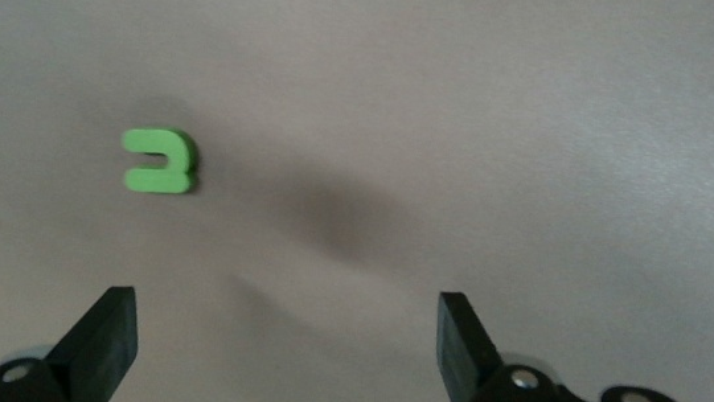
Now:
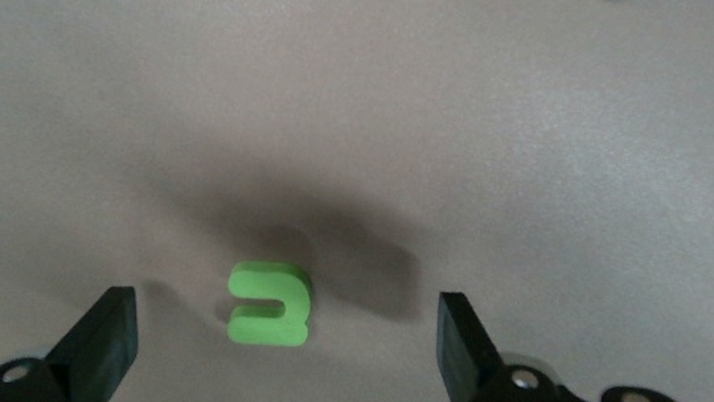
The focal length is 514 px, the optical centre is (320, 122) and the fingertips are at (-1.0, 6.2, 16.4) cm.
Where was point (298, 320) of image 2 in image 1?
[178, 171]
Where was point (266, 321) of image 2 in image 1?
[154, 172]
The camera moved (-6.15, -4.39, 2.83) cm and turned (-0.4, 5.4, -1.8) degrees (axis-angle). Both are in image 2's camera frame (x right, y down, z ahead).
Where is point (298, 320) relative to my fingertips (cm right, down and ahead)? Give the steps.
In image 1: (178, 171)
Lens distortion: small
With the camera's turn undone = (178, 171) rotated by (0.4, -5.4, 1.8) degrees = (123, 163)
Disparity in x = 123 - 298 = -175 px
Pixels from centre = 123 - 320 = -197 px
Depth = (focal length * move right - pixels from centre * move ahead) / disparity = (514 * (-6.15) - (-197) * 2.83) / (-175) = (-3161.1 - (-557.51)) / (-175) = -2603.59 / (-175) = 14.9 cm
Right of the camera = (x - centre x) * depth / focal length = (298 - 320) * 14.9 / 514 = -0.6 cm
Down from the camera = (y - centre y) * depth / focal length = (320 - 122) * 14.9 / 514 = 5.7 cm
From the fingertips = (right, down, depth) - fingertips = (-0.6, 5.7, 14.9) - (-1.0, 6.2, 16.4) = (0.4, -0.5, -1.5) cm
If I closed now, would that point be between the fingertips? yes
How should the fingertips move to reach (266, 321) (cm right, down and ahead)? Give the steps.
In image 1: (154, 172)
Lens distortion: small
With the camera's turn undone = (154, 172) rotated by (0.4, -5.4, 1.8) degrees = (97, 164)
Disparity in x = 97 - 266 = -169 px
Pixels from centre = 97 - 320 = -223 px
Depth = (focal length * move right - pixels from centre * move ahead) / disparity = (514 * (-6.15) - (-223) * 2.83) / (-169) = (-3161.1 - (-631.09)) / (-169) = -2530.01 / (-169) = 15.0 cm
Right of the camera = (x - centre x) * depth / focal length = (266 - 320) * 15.0 / 514 = -1.6 cm
Down from the camera = (y - centre y) * depth / focal length = (321 - 122) * 15.0 / 514 = 5.8 cm
From the fingertips = (right, down, depth) - fingertips = (-1.6, 5.8, 15.0) - (-1.0, 6.2, 16.4) = (-0.6, -0.4, -1.4) cm
If I closed now, would that point be between the fingertips? yes
